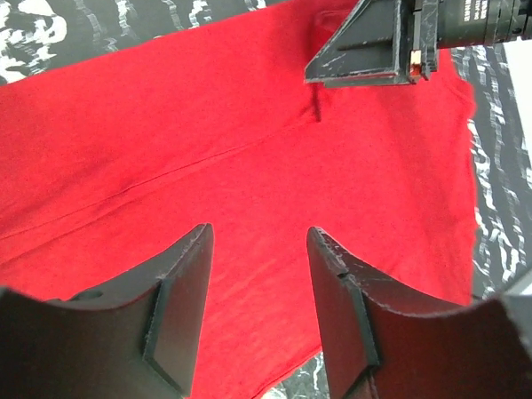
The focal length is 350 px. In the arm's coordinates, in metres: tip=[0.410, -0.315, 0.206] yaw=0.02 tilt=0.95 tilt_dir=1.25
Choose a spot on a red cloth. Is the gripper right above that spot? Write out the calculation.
Red cloth: at (117, 150)
Where the gripper would land: (174, 209)
Error right in the picture ≈ -0.050 m
Error up in the picture ≈ 0.051 m
Picture right, in the arm's axes = (cos(yaw), sin(yaw)) = (cos(0.02), sin(0.02)) = (1.000, 0.020)
Picture up, in the arm's axes = (-sin(yaw), cos(yaw)) = (-0.020, 1.000)
Move = error right × picture right + error up × picture up = -0.050 × (1.000, 0.020) + 0.051 × (-0.020, 1.000) = (-0.051, 0.050) m
Goal = tip + move = (0.410, -0.315) + (-0.051, 0.050) = (0.359, -0.265) m
Length of the move = √((-0.051)² + 0.050²) = 0.071 m
Lined up (within 0.02 m)? 0.071 ≥ 0.02, so no
